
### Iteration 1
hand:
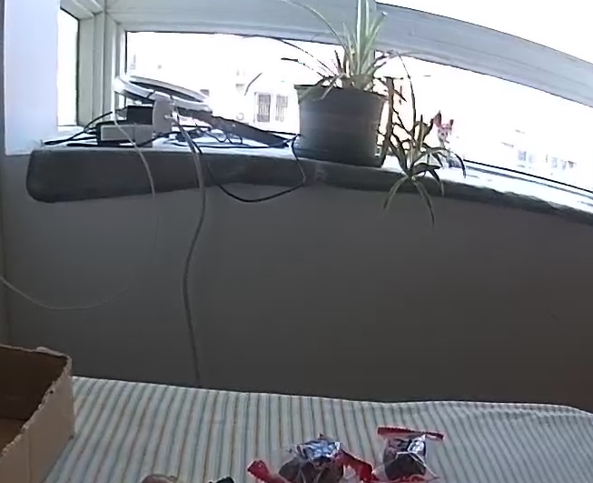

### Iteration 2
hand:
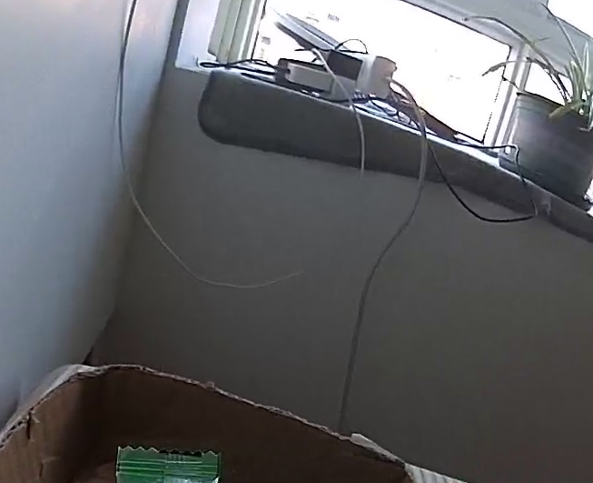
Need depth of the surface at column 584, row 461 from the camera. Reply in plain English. Looks like 74 centimetres.
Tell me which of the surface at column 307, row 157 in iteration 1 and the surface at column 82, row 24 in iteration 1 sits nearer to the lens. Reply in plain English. The surface at column 307, row 157 in iteration 1, by the look of it.
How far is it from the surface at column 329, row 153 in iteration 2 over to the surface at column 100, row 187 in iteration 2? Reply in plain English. Best guess: 27 centimetres.
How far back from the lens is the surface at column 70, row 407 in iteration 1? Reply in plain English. The surface at column 70, row 407 in iteration 1 sits about 37 centimetres away.
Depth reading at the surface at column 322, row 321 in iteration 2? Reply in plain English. About 68 centimetres.
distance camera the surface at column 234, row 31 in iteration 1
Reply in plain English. About 146 centimetres.
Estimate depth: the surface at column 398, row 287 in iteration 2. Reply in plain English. The depth is 67 centimetres.
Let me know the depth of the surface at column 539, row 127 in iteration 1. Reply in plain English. Depth: 164 centimetres.
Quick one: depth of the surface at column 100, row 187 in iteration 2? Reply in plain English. That's 46 centimetres.
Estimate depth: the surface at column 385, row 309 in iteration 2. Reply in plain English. I'd estimate 67 centimetres.
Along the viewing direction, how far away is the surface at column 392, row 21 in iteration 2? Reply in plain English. Roughly 132 centimetres.
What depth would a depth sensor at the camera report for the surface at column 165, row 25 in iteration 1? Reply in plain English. Approximately 143 centimetres.
